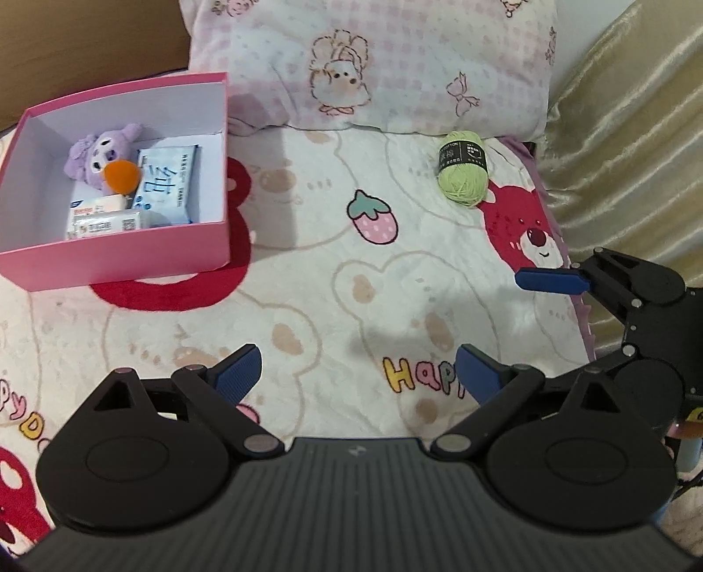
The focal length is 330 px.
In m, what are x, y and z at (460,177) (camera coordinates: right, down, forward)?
(0.153, -0.134, 0.442)

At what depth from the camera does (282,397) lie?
1.000ft

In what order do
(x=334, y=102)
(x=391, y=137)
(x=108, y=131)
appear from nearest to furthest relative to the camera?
(x=108, y=131) → (x=334, y=102) → (x=391, y=137)

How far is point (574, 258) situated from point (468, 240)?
52.2 centimetres

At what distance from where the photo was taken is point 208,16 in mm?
293

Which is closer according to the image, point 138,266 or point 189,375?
point 189,375

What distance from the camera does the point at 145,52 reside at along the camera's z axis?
0.327m

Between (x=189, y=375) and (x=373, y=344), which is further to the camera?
(x=373, y=344)

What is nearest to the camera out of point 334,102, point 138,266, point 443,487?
point 443,487

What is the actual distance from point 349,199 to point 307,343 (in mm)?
195

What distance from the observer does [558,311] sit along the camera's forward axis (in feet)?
1.534

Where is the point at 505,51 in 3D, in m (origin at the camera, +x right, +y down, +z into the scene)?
(0.254, -0.371, 0.419)

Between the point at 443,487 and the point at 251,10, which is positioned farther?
the point at 251,10

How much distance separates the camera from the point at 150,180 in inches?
12.63

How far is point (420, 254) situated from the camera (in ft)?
1.399

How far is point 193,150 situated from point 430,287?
35.2cm

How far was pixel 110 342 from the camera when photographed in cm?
26.5

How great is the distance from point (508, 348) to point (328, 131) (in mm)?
404

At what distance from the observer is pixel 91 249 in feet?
0.716

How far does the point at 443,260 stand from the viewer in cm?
43.3

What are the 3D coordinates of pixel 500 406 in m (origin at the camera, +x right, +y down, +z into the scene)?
(0.038, 0.035, 0.073)

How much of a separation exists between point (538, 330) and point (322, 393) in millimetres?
338

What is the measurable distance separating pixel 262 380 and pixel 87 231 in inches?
9.67
